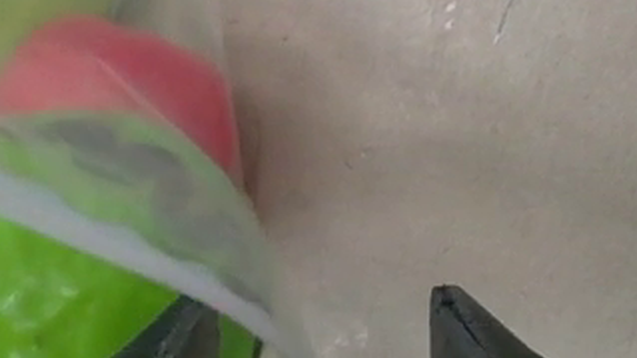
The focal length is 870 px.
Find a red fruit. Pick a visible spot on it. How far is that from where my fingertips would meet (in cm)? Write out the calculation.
Where the fingertips would meet: at (324, 324), depth ~ 14.8 cm
Red fruit: at (92, 67), depth ~ 21.9 cm
Ahead = object depth - fingertip depth = 21.9 - 14.8 = 7.1 cm
Right of the fingertips ~ -5.9 cm
Down from the fingertips ~ -5.2 cm
Straight-line distance = sqrt(ahead**2 + right**2 + down**2) = sqrt(7.1**2 + (-5.9)**2 + (-5.2)**2) = 10.6 cm
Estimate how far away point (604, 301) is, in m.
0.240
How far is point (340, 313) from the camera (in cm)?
28.2
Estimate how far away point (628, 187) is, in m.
0.236
